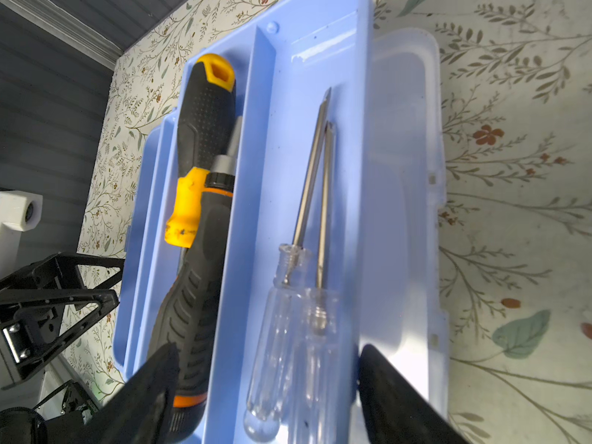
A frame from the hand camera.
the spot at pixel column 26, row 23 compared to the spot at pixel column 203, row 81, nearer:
The spot at pixel column 203, row 81
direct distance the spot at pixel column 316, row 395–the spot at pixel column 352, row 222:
2.4 in
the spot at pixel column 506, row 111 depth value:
7.2 in
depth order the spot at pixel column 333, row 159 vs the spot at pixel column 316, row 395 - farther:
The spot at pixel column 333, row 159
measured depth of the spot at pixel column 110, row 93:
23.7 in
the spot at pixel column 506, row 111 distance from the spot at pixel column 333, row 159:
5.4 in
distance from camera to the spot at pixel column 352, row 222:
3.5 in
